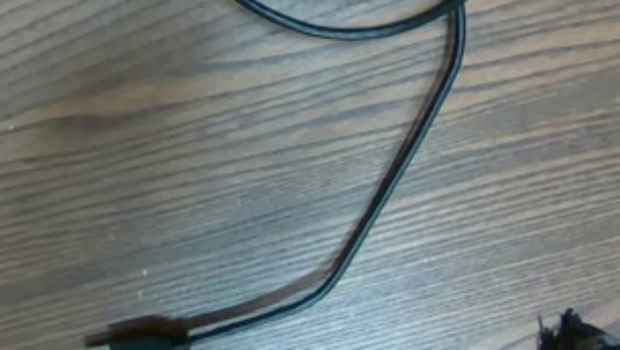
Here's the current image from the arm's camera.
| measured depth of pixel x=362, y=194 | 306 mm |
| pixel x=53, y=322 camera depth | 300 mm |
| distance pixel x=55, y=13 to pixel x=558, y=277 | 260 mm |
